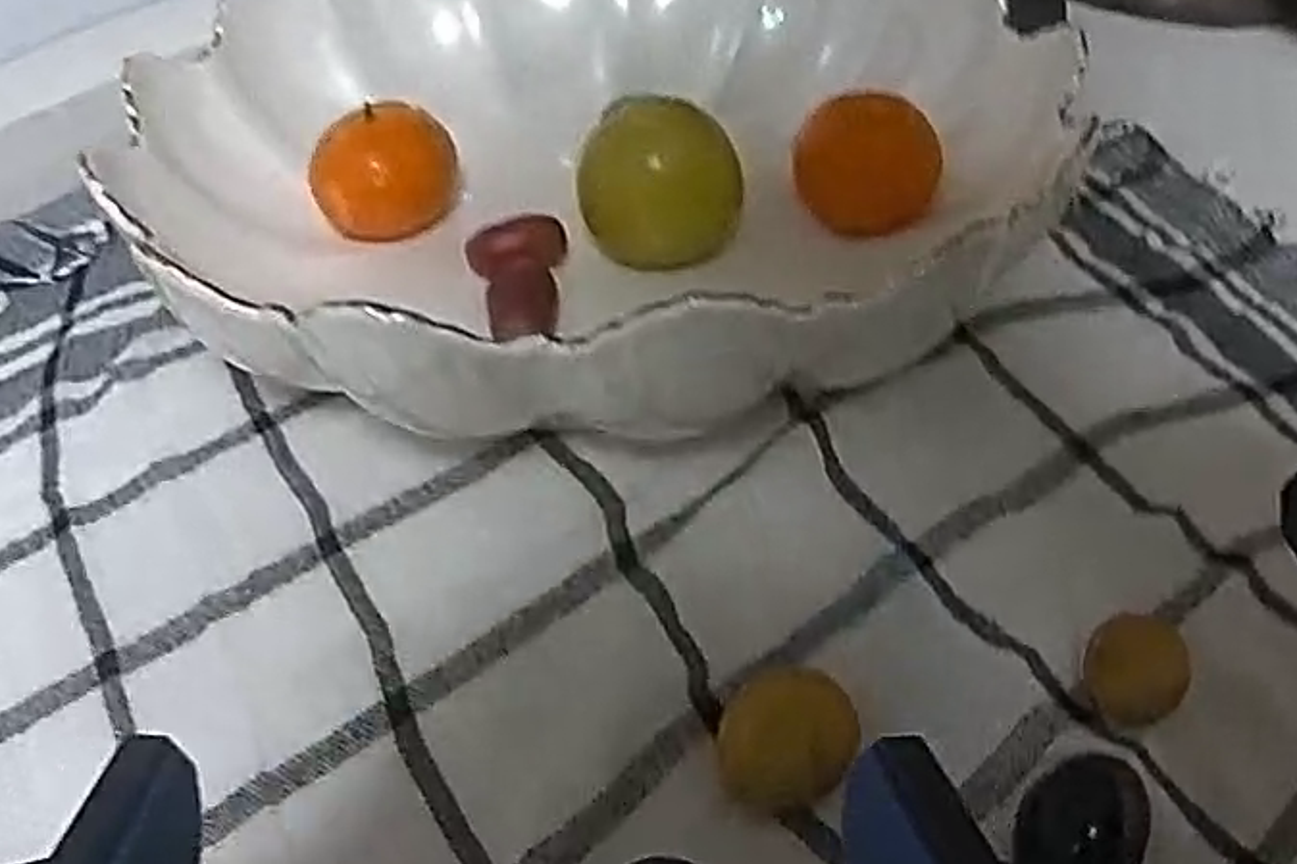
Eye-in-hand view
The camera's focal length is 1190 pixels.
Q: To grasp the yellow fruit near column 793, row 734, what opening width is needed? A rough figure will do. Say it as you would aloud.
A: Three centimetres
